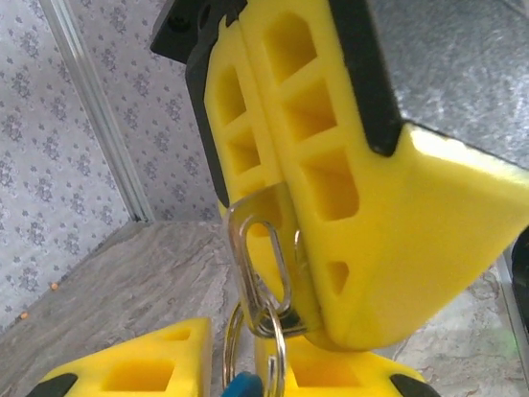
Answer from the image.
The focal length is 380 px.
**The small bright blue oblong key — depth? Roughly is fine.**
~66 mm.

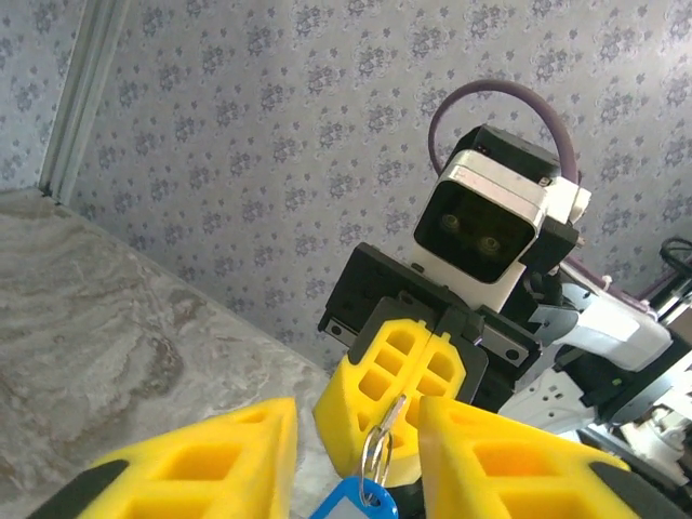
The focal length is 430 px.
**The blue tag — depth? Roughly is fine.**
~141 mm.

